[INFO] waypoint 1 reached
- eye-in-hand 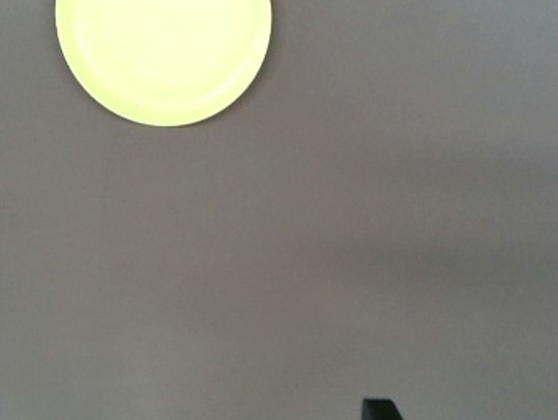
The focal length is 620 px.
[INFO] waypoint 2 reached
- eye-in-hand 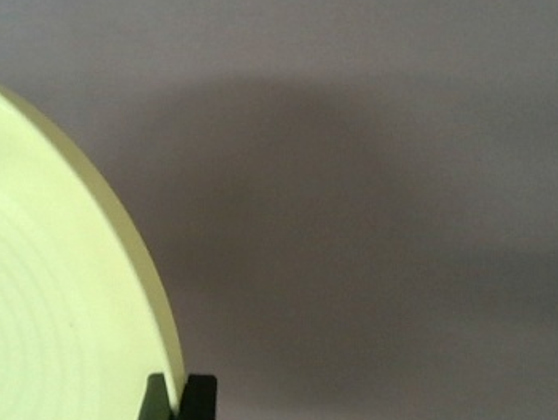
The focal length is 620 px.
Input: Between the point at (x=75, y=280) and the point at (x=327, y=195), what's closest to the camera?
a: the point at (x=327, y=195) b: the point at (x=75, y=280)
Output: b
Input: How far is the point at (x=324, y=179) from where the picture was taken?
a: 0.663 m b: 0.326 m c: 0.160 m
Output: b
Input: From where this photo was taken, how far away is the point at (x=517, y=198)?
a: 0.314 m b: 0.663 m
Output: a
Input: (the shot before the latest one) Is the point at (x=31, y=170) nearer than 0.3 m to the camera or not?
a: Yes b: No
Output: b
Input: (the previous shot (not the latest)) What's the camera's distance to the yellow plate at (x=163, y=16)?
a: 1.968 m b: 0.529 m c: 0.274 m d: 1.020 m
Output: b
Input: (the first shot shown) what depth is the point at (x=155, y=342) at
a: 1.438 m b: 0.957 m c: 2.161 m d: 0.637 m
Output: d
